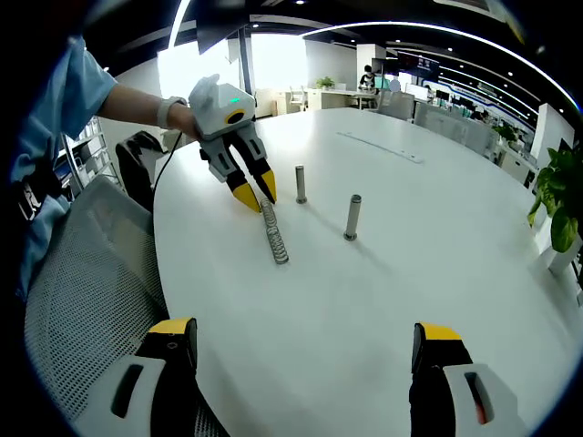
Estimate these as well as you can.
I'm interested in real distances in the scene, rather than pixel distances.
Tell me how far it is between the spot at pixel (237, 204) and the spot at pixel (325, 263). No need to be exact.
18 centimetres
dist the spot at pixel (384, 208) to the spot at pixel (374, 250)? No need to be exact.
9 centimetres
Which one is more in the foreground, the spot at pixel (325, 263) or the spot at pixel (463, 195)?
The spot at pixel (325, 263)
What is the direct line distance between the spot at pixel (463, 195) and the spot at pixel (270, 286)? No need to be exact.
43 centimetres
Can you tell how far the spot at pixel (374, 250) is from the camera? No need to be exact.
22 centimetres
